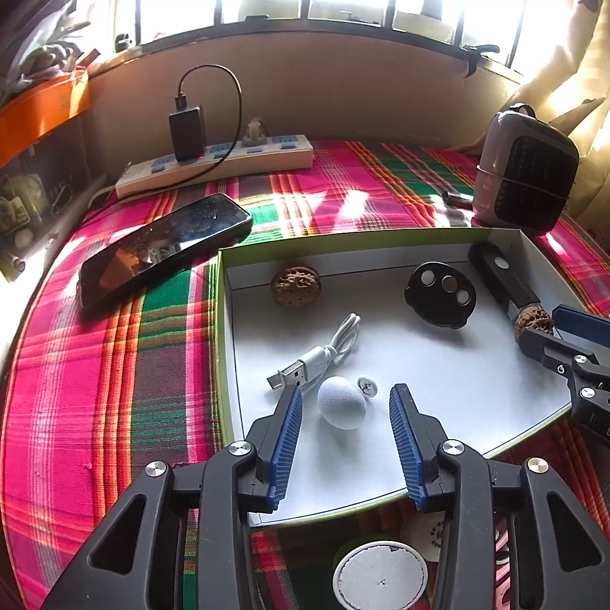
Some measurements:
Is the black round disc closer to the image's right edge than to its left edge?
yes
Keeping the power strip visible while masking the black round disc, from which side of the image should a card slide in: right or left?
right
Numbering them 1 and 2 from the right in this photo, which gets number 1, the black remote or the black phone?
the black remote
